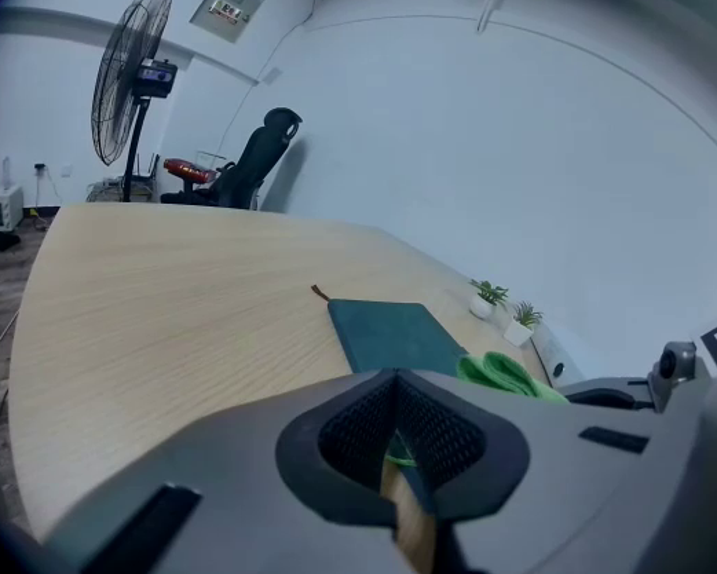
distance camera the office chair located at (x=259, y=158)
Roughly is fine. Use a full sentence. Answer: The depth of the office chair located at (x=259, y=158) is 1046 millimetres.
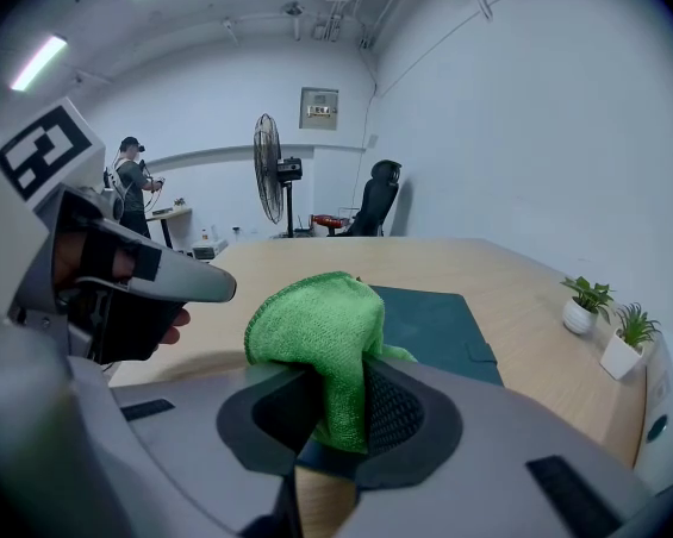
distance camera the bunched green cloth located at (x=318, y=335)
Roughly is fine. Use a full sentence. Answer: The depth of the bunched green cloth located at (x=318, y=335) is 75 millimetres.
